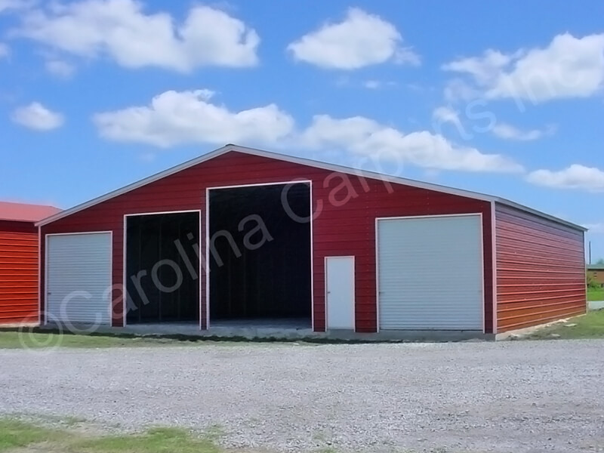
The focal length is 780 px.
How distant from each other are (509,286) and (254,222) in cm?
1265

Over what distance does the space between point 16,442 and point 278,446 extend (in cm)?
274

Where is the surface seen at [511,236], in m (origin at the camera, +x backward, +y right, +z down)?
(-19.22, 5.16, 0.25)

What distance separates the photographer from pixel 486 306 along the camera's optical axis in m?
17.7

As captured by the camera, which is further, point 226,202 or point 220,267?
point 220,267

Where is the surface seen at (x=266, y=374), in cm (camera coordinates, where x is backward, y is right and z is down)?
(-1235, -57, 234)

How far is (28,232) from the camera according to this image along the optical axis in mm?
27031

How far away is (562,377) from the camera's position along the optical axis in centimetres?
1084

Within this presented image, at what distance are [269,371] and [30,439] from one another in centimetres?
519

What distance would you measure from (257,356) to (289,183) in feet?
19.9

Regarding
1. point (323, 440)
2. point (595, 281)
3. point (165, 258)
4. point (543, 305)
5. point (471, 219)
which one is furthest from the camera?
point (595, 281)

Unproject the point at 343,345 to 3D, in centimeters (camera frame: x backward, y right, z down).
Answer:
(-1733, 91, 264)

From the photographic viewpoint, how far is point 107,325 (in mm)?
22625

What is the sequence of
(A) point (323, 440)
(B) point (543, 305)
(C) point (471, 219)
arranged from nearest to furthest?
(A) point (323, 440) → (C) point (471, 219) → (B) point (543, 305)

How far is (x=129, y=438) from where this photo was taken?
26.0ft

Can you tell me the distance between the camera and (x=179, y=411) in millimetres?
9281

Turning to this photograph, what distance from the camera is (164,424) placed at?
8500 mm

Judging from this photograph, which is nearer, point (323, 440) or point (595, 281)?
point (323, 440)

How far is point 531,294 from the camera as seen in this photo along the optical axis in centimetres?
2127

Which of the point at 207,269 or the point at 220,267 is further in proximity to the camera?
the point at 220,267

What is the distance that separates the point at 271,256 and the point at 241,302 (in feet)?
7.55

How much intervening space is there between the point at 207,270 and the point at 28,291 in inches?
366

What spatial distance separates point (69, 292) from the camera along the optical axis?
77.3 ft
